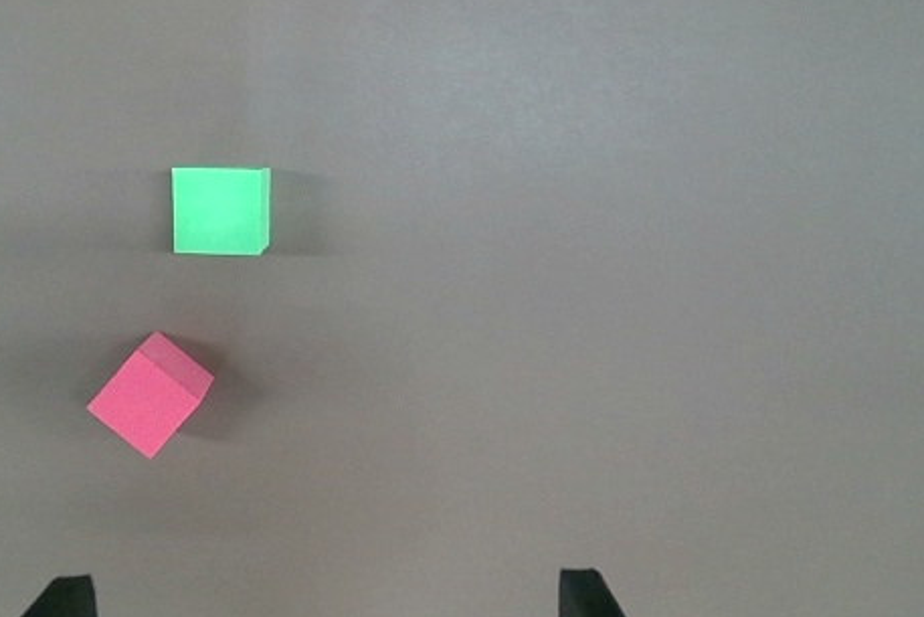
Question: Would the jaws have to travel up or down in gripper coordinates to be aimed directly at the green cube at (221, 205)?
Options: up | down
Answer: up

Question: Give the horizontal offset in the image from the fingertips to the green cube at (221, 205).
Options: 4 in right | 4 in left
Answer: 4 in left

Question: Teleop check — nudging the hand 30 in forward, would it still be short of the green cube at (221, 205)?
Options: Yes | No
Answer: No

